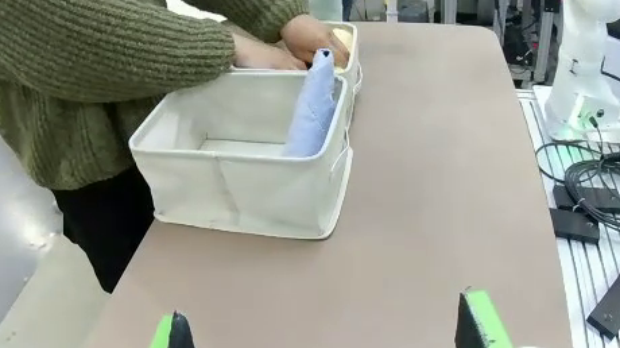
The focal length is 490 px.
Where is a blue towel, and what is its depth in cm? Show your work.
Location: (316, 105)
Edges: (298, 100), (333, 110)
Span in pixels = √((333 - 298)² + (110 - 100)²) = 36 px
True span ≈ 5.1 cm
Distance from the camera = focal length · true span / span in pixels = 490 · 5.1 / 36 = 69.4 cm
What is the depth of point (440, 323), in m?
0.540
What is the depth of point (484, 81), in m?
0.942
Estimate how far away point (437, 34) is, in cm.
113.5
